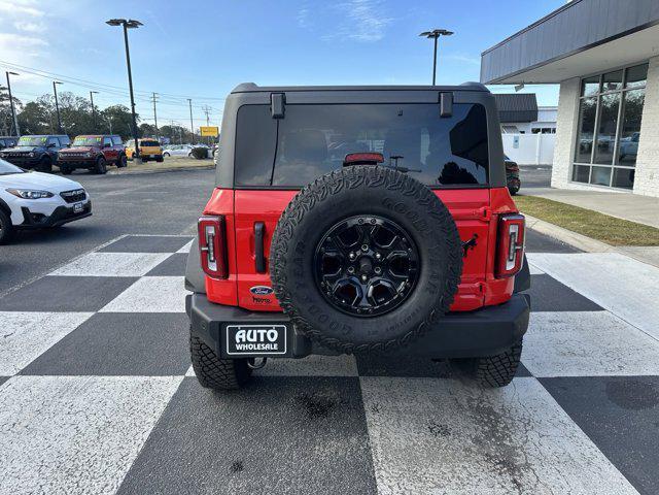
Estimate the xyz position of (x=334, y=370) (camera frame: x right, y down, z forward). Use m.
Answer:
(0.03, 0.91, 3.38)

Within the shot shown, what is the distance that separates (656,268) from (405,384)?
4.65 meters

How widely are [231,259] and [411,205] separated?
3.37ft

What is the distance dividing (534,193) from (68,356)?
46.6 feet

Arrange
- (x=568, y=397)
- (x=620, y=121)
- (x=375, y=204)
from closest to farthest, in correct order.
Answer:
(x=375, y=204), (x=568, y=397), (x=620, y=121)

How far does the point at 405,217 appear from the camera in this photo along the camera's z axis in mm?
2139

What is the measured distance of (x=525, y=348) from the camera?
377 cm

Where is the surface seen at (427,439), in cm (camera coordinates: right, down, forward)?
(56, 109, 259)

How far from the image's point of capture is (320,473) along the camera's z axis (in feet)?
7.56

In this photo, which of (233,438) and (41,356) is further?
(41,356)

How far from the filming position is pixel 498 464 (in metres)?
2.38

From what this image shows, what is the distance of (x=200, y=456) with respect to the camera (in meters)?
2.42

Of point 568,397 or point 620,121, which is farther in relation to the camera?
point 620,121

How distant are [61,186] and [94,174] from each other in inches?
638

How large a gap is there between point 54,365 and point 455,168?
10.5ft

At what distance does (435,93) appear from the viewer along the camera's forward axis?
258cm

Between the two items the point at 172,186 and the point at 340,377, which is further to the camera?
the point at 172,186

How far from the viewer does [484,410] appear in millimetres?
2875

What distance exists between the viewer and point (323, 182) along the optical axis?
218cm

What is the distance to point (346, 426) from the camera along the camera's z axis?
270 cm

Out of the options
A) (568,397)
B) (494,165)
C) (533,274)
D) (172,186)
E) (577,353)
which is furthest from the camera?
(172,186)

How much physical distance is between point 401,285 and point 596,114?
1557 centimetres

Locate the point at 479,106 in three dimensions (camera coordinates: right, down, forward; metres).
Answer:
(0.84, -0.79, 2.56)
